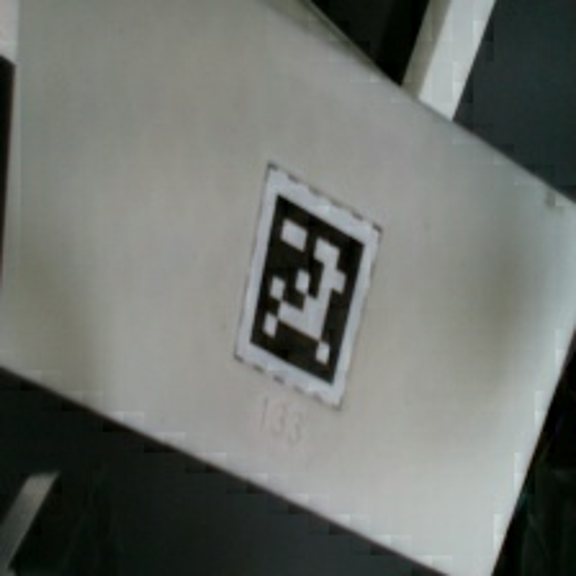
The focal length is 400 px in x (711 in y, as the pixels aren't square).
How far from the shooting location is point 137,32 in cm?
7.4

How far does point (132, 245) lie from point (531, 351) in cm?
8.7

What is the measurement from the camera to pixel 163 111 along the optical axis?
0.077 m

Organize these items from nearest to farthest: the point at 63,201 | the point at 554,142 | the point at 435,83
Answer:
1. the point at 63,201
2. the point at 435,83
3. the point at 554,142

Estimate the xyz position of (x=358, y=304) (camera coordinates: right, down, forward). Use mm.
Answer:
(14, 3, 87)

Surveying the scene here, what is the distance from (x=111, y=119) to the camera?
0.077 metres

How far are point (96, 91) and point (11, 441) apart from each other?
0.277 metres

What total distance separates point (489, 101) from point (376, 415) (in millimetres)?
202

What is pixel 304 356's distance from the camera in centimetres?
8.8

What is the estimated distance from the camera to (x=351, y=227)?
0.084m

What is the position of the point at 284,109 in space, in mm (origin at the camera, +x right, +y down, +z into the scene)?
(-2, -19, 78)

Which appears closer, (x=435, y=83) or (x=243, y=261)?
(x=243, y=261)

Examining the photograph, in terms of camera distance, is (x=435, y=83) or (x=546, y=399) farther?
(x=435, y=83)

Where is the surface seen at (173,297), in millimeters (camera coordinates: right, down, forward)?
(-25, 2, 84)

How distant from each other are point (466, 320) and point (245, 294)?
0.048 meters

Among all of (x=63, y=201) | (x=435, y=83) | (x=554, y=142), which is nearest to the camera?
(x=63, y=201)

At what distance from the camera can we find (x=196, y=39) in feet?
0.245

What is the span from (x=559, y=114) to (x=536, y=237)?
0.682 ft

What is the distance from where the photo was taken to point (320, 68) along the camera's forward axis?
7.7 cm

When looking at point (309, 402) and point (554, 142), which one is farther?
point (554, 142)

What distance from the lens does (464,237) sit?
86mm

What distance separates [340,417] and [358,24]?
176 mm

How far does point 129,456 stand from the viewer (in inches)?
11.53
